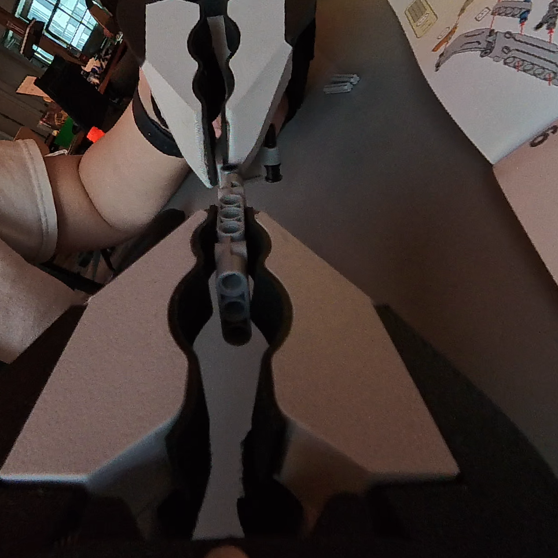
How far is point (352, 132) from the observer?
0.218 meters

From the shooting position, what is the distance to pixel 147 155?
373 mm

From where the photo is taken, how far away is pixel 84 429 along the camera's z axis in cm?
6.9

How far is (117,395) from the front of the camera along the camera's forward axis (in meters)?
0.075

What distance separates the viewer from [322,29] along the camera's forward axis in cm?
29.9

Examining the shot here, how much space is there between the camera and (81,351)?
0.268 feet

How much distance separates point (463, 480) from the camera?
0.068 metres

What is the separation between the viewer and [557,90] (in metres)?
0.132
